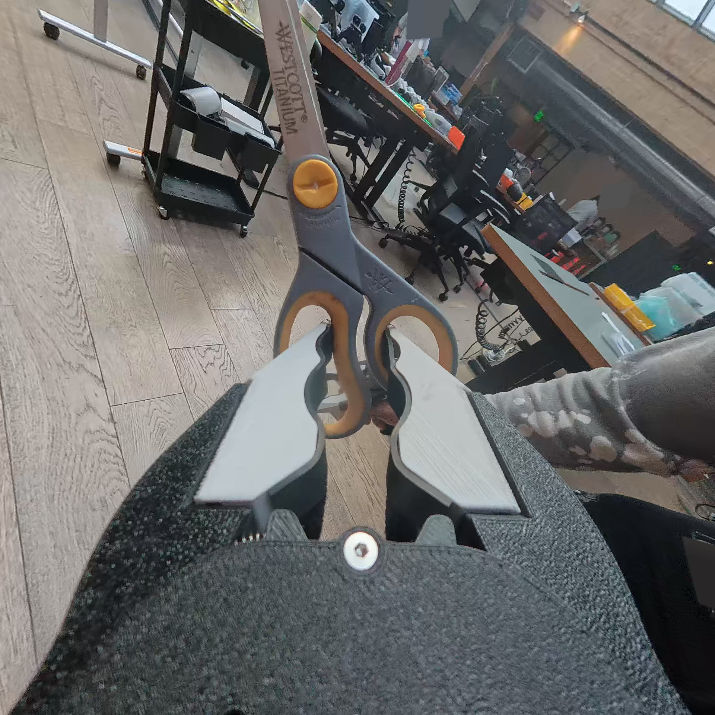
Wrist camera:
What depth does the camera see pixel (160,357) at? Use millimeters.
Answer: Maybe 865 millimeters.
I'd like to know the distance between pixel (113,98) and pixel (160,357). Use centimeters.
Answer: About 146.4 centimeters, straight-line.
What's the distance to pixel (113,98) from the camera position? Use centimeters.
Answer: I'd estimate 141.6 centimeters.
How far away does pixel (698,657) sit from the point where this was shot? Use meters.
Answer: Close to 0.247 meters.
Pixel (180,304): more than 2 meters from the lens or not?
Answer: No.
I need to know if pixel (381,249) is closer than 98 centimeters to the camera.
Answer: No.
